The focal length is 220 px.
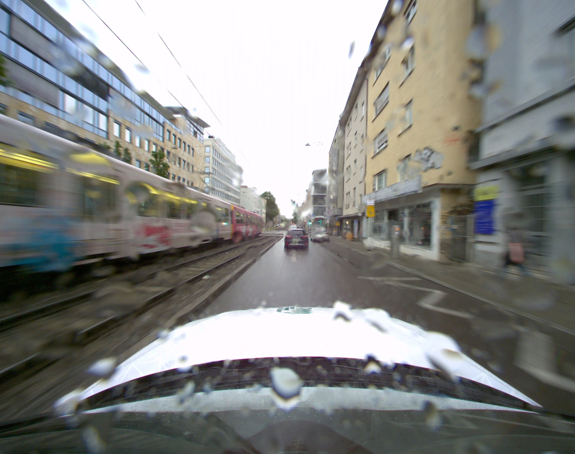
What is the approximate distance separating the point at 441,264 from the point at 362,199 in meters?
9.64

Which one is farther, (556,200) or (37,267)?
(556,200)

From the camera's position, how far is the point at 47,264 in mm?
4796

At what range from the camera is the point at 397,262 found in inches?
347

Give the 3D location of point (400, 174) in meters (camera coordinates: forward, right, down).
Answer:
(13.05, 6.59, -3.05)

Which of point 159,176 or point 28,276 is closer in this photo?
point 28,276

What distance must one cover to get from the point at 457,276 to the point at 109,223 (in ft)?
33.3

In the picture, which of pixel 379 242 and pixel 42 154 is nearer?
pixel 42 154

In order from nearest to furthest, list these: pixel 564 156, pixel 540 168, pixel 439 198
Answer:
1. pixel 564 156
2. pixel 540 168
3. pixel 439 198

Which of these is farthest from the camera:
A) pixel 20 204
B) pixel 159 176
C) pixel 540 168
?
pixel 159 176

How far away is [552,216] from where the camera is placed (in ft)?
16.9

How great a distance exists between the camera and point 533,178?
248 inches

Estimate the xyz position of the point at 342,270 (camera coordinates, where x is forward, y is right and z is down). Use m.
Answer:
(7.85, 1.85, 1.61)

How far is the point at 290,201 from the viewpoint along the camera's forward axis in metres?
43.5

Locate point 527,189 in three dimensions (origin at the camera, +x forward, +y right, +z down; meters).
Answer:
(6.15, 6.75, -1.03)

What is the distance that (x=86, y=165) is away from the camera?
18.0 feet

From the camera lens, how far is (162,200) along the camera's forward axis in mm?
12491

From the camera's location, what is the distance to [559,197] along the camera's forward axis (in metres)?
5.10

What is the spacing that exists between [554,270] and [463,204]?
460 cm

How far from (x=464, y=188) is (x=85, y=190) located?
13107 mm

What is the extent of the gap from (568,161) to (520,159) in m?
0.97

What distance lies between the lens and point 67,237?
5006 mm

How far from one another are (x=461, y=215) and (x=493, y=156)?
126 inches
